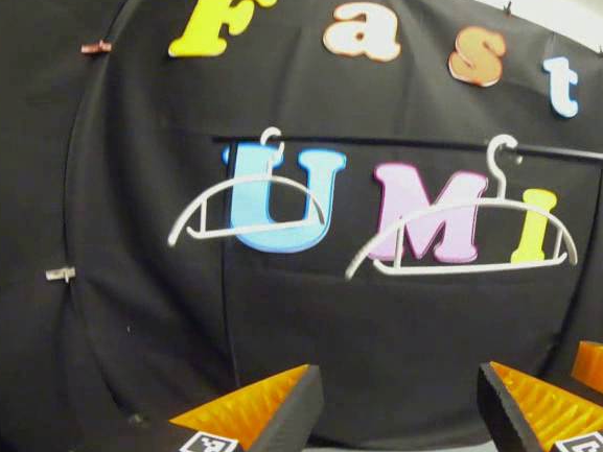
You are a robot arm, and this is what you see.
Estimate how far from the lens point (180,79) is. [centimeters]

~83.6 cm

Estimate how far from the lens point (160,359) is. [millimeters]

~947 mm

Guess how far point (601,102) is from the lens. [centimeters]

~71.1 cm

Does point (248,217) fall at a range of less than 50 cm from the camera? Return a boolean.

false

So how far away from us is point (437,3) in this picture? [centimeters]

~81.0 cm

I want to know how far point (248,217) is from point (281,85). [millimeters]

~411 mm

